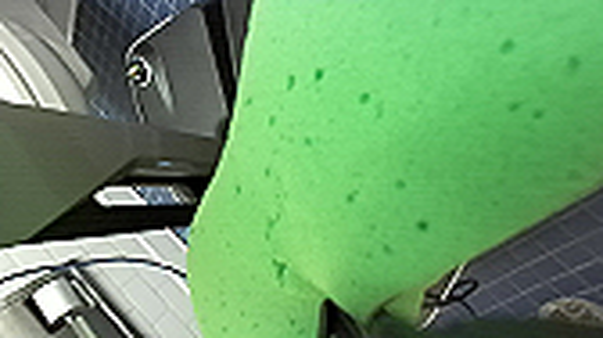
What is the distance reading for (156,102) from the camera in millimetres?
571

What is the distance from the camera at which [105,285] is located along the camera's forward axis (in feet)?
3.14

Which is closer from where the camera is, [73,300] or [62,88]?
[62,88]

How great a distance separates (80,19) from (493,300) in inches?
56.60

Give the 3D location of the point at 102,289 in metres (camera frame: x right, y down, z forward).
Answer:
(-0.579, 0.357, 0.947)

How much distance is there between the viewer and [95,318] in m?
0.90

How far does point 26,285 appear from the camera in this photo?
84.8 centimetres

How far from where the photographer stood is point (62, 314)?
868 mm

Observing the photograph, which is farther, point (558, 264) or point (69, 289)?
point (69, 289)

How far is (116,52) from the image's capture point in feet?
3.35

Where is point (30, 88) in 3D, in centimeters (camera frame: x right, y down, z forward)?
(-46.8, -14.9, 55.4)

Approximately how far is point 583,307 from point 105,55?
1423mm

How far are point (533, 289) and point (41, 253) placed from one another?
1270 millimetres

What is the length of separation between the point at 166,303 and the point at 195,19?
881 millimetres

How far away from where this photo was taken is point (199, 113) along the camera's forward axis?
1.716ft

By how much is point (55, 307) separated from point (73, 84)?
639mm

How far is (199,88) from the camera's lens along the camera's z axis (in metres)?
0.51

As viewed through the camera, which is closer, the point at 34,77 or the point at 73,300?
the point at 34,77

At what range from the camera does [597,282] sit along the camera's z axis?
1.826 ft

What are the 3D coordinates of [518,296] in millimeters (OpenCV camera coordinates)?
(460, 254, 634)

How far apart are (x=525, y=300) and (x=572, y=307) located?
0.07m
